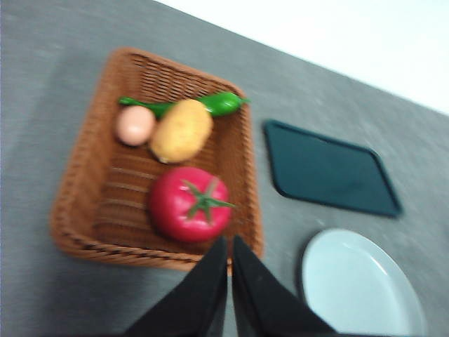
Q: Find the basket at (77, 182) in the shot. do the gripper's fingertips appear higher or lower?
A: Lower.
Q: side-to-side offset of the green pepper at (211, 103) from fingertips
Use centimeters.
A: 2.6 centimeters to the left.
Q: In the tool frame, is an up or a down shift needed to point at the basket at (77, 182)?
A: Down.
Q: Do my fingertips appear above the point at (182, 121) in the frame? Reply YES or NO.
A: NO.
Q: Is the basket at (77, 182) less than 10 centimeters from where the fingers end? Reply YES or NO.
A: NO.
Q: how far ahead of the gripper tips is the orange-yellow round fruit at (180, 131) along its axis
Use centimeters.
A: Around 25.1 centimeters.
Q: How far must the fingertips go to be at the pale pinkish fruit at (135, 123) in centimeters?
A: Around 28.3 centimeters.
